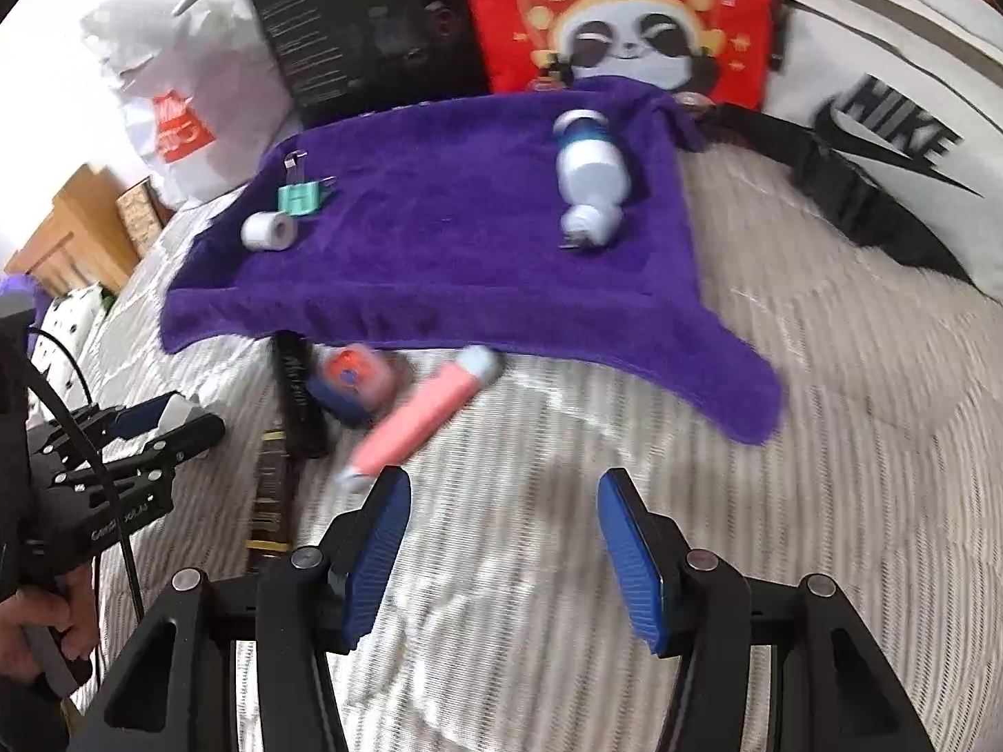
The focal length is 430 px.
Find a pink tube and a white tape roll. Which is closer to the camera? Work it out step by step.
Pink tube: pixel (398, 436), depth ≈ 17.3 cm
White tape roll: pixel (267, 230), depth ≈ 25.4 cm
Compare the depths: 17.3 < 25.4
Closer: pink tube
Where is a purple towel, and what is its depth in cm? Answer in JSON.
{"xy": [432, 246], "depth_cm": 24.1}
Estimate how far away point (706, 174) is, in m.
0.25
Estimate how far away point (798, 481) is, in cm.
13.9
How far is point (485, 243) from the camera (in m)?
0.23
